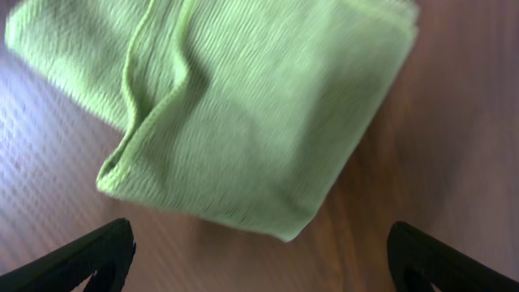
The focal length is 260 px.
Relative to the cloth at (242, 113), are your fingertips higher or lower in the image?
Lower.

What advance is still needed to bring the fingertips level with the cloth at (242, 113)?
69 mm.

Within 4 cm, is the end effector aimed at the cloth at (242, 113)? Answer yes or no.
Yes.

